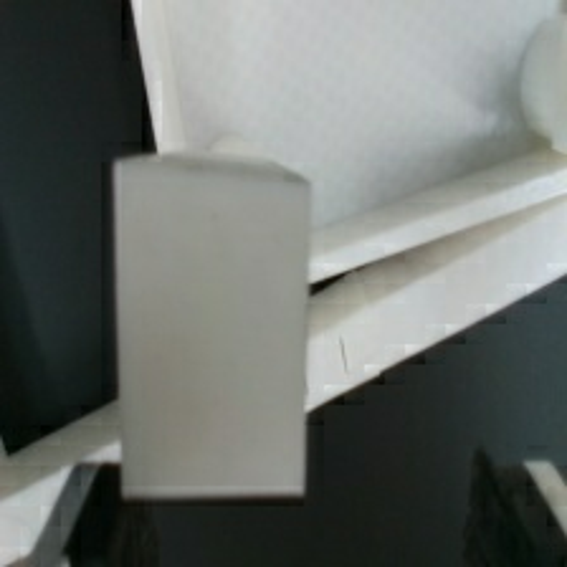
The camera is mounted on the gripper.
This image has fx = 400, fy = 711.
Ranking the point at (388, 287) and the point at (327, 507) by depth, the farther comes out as the point at (327, 507).
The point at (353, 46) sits 19.4 cm from the camera.
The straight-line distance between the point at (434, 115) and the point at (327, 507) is 14.0 cm.
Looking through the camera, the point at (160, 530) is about 24.0 cm away.
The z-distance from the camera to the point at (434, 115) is 20.2 cm.
